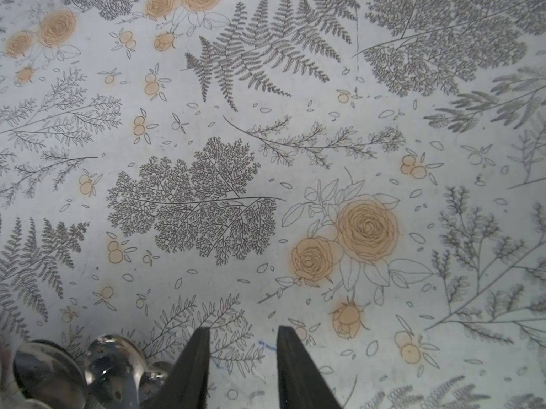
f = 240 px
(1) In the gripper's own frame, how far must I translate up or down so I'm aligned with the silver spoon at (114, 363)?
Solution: The up/down move of the end effector in its own frame that lines it up with the silver spoon at (114, 363) is 2.3 inches down.
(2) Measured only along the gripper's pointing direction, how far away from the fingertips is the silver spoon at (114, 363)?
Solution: Along where the gripper points, the separation between its tips and the silver spoon at (114, 363) is 1.1 inches.
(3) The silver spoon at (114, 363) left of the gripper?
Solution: Yes
